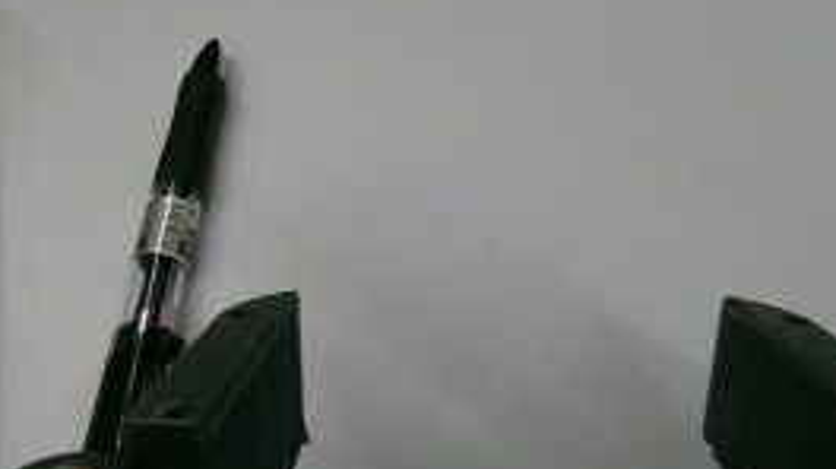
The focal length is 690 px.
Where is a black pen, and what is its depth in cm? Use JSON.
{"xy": [147, 343], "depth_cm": 13.4}
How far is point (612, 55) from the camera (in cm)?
18.8
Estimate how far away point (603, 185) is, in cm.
16.5
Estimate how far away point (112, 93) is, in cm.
18.5
